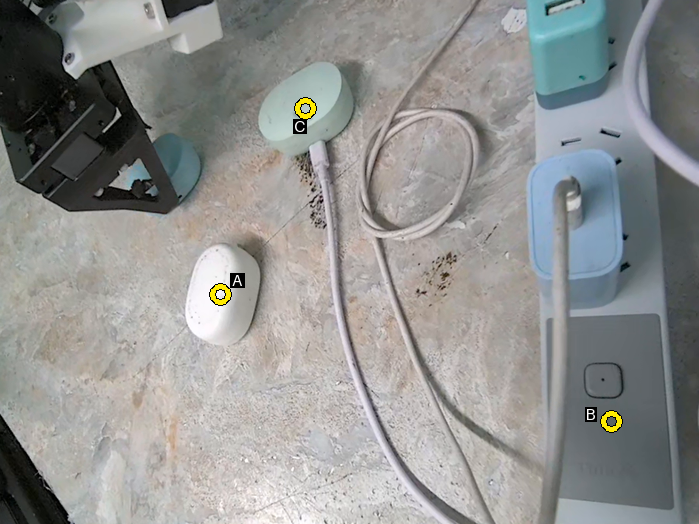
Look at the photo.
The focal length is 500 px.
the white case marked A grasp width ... 1.7 inches
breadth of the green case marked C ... 2.3 inches
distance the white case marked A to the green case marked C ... 4.5 inches
